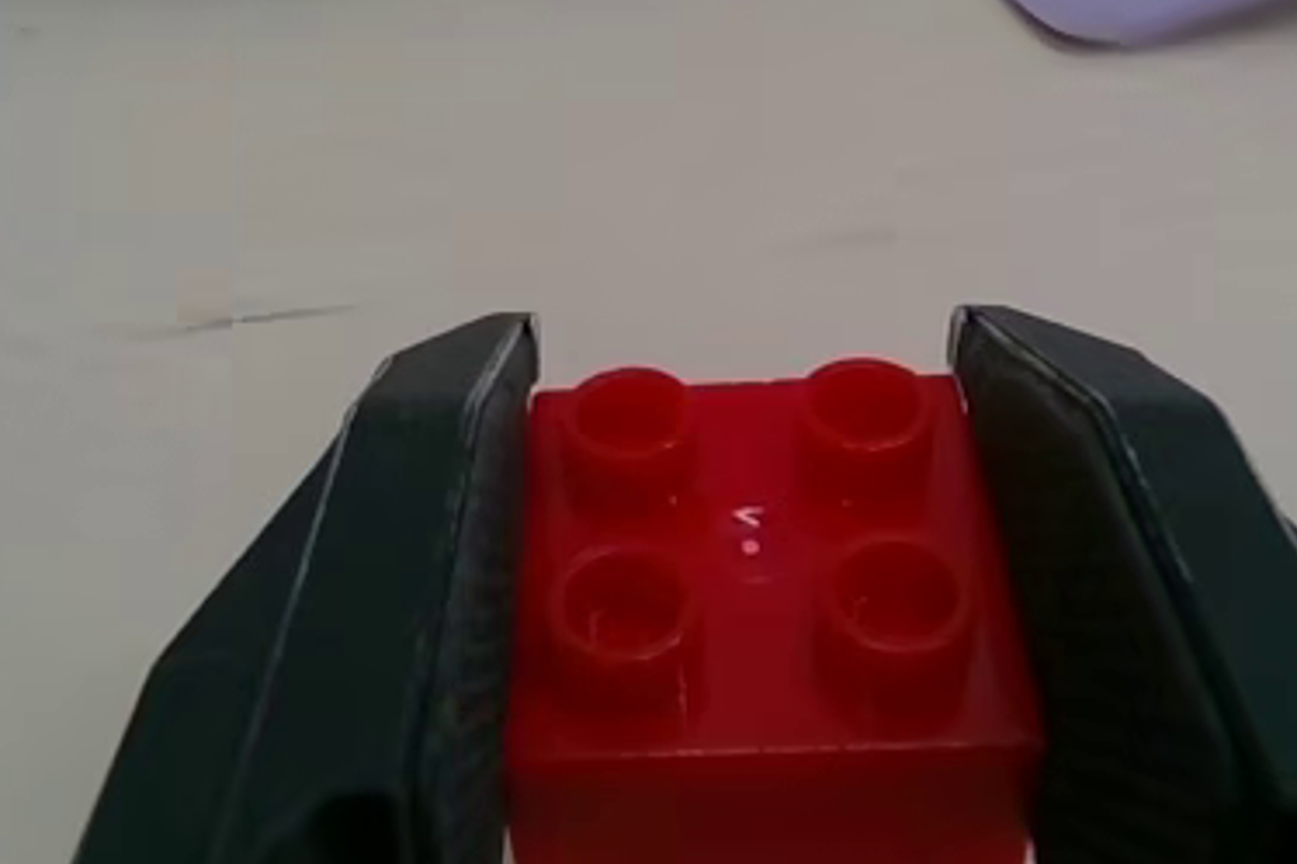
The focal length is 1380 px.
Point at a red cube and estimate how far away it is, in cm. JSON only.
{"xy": [764, 716], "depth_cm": 7.5}
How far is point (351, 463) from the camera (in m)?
0.072
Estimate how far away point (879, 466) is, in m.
0.085
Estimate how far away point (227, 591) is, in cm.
6.5
